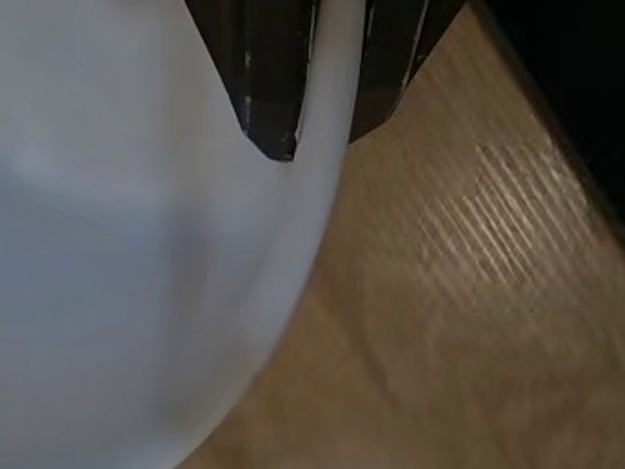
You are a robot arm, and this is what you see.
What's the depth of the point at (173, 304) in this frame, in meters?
Around 0.114 m.
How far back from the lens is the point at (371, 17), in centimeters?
Around 6.9 cm.
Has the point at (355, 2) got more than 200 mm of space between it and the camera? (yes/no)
No.
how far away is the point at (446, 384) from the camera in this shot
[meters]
Around 0.217 m.
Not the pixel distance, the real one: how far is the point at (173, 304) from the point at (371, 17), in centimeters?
Around 6.2 cm.
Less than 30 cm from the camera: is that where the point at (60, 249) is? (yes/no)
Yes.
